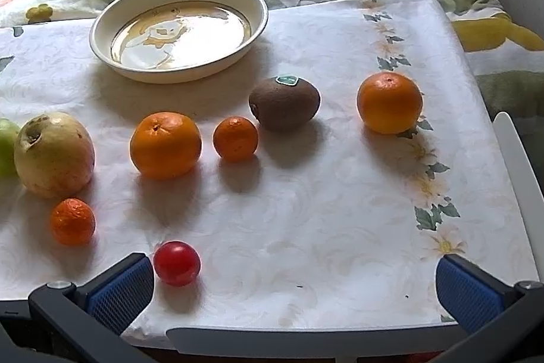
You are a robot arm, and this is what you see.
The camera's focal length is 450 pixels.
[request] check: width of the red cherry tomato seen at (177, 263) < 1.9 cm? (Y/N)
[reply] N
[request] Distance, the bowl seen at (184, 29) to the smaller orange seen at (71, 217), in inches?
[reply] about 10.8 in
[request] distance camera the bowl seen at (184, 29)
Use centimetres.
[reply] about 48.8 cm
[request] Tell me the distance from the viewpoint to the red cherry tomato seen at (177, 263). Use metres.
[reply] about 0.278 m
